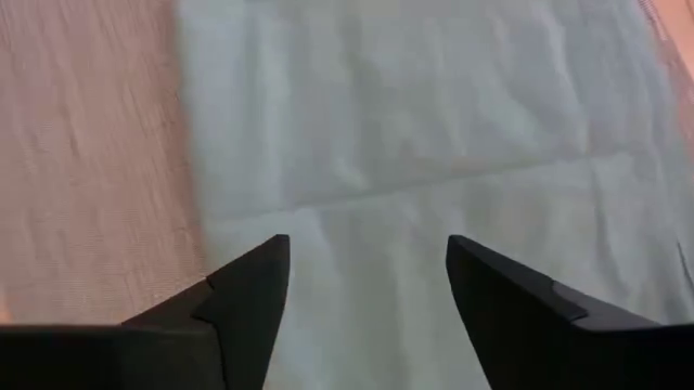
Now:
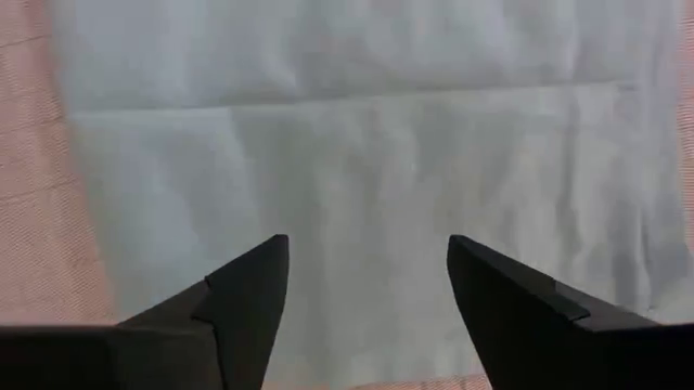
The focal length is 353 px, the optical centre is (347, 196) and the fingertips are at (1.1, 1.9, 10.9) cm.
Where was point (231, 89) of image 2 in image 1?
[315, 191]
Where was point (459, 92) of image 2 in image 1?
[495, 173]
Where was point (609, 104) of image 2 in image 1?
[626, 166]
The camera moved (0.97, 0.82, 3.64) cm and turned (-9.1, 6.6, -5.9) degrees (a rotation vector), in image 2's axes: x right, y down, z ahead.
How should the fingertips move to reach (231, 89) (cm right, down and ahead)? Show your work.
In image 1: (315, 191)
Lens distortion: small
Without the rotation = (315, 191) rotated by (9.1, -6.6, 5.9) degrees = (276, 128)
Disparity in x = 276 - 231 = 45 px
Pixels from centre = 276 - 347 = -71 px
Depth = (focal length * move right - pixels from centre * move ahead) / disparity = (353 * 0.97 - (-71) * 3.64) / 45 = (342.41 - (-258.44)) / 45 = 600.85 / 45 = 13.4 cm
Right of the camera = (x - centre x) * depth / focal length = (231 - 347) * 13.4 / 353 = -4.4 cm
Down from the camera = (y - centre y) * depth / focal length = (89 - 196) * 13.4 / 353 = -4.1 cm
Offset = (right, down, depth) - fingertips = (-4.4, -4.1, 13.4) - (1.1, 1.9, 10.9) = (-5.5, -6.0, 2.5) cm
Is that point where the fingertips would close? no
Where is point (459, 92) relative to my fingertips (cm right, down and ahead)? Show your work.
In image 1: (495, 173)
Lens distortion: small
Without the rotation = (495, 173) rotated by (9.1, -6.6, 5.9) degrees = (456, 131)
Disparity in y = 131 - 92 = 39 px
Pixels from centre = 131 - 196 = -65 px
Depth = (focal length * move down - pixels from centre * move ahead) / disparity = (353 * 0.82 - (-65) * 3.64) / 39 = (289.46 - (-236.6)) / 39 = 526.06 / 39 = 13.5 cm
Right of the camera = (x - centre x) * depth / focal length = (459 - 347) * 13.5 / 353 = 4.3 cm
Down from the camera = (y - centre y) * depth / focal length = (92 - 196) * 13.5 / 353 = -4.0 cm
Offset = (right, down, depth) - fingertips = (4.3, -4.0, 13.5) - (1.1, 1.9, 10.9) = (3.2, -5.9, 2.6) cm
Is that point where the fingertips would close? no
